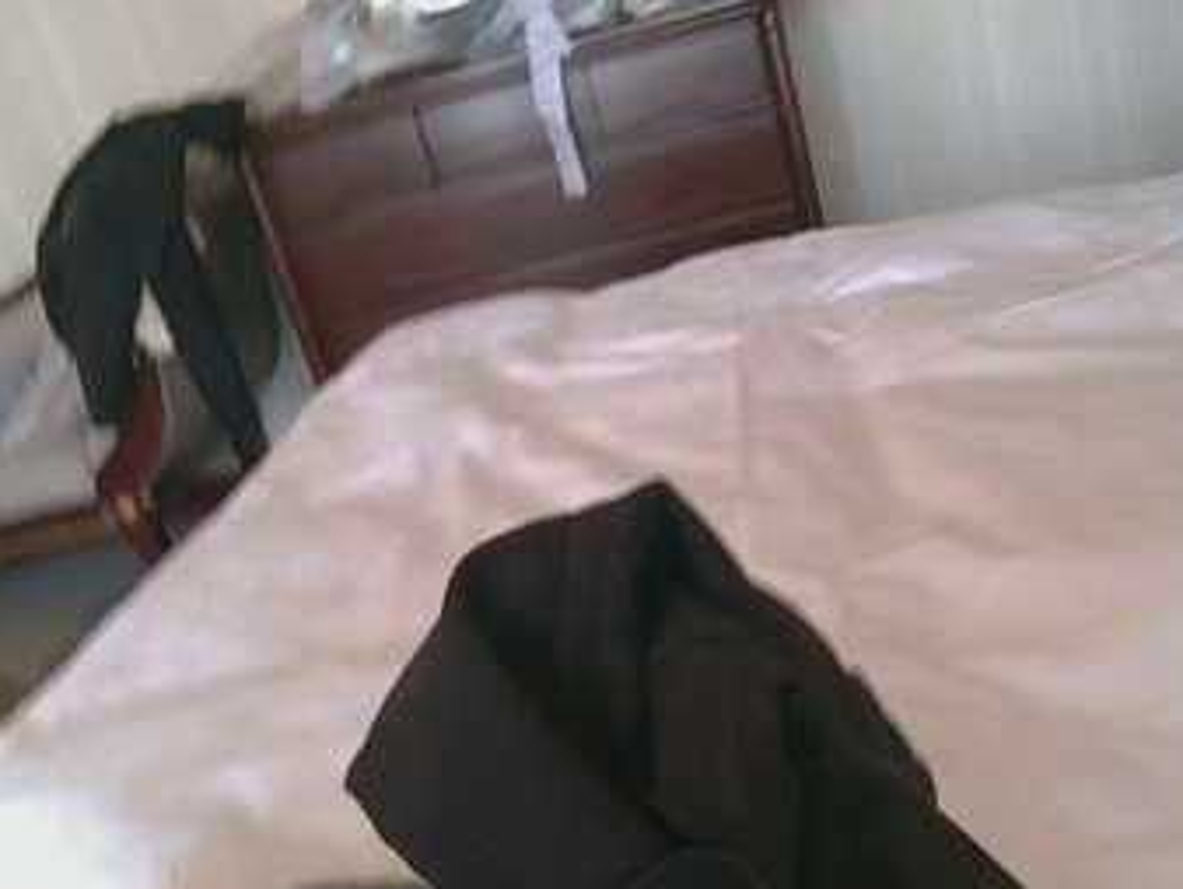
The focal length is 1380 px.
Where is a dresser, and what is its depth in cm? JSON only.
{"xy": [414, 197], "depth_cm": 287.9}
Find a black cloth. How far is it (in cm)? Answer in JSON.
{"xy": [117, 239], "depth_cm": 257.8}
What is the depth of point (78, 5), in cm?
318.7
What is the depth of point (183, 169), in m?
2.59
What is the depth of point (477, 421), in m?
1.07
